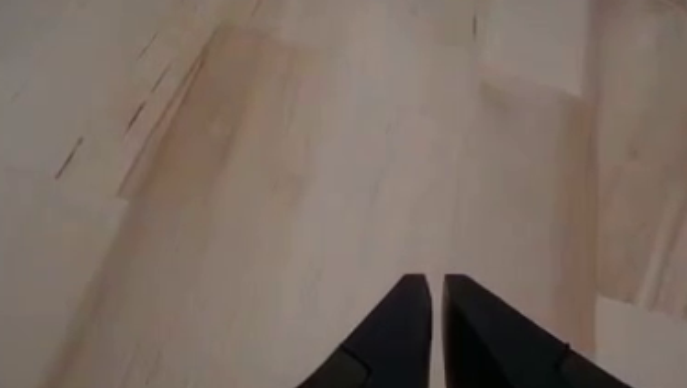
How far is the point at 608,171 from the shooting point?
0.676 feet

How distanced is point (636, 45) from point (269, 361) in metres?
0.200

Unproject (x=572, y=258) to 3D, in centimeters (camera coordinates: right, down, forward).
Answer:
(7.3, 2.1, 18.5)

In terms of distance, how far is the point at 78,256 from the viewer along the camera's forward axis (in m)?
0.158

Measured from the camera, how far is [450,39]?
0.225 meters

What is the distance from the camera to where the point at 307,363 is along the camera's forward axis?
15.4 cm

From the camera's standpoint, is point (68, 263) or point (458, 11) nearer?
point (68, 263)

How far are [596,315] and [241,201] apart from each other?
0.112m

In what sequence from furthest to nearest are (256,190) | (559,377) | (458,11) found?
(458,11)
(256,190)
(559,377)

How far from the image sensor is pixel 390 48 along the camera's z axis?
0.709 ft

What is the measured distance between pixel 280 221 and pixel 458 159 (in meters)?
0.064

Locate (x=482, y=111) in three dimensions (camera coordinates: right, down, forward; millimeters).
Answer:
(50, -29, 209)

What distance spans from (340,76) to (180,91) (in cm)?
5.2

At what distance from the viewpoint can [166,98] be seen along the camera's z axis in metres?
0.188

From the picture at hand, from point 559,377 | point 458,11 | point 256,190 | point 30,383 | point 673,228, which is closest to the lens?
point 559,377

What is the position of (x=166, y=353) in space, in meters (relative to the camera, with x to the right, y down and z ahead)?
(-0.044, 0.040, 0.150)

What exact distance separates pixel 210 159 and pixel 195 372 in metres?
0.063

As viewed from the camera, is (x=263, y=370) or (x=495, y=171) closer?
(x=263, y=370)

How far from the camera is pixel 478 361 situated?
0.257 ft

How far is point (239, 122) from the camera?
188 mm

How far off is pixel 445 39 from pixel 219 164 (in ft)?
0.330

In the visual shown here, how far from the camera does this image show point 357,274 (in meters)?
0.169

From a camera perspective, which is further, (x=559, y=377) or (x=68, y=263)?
(x=68, y=263)
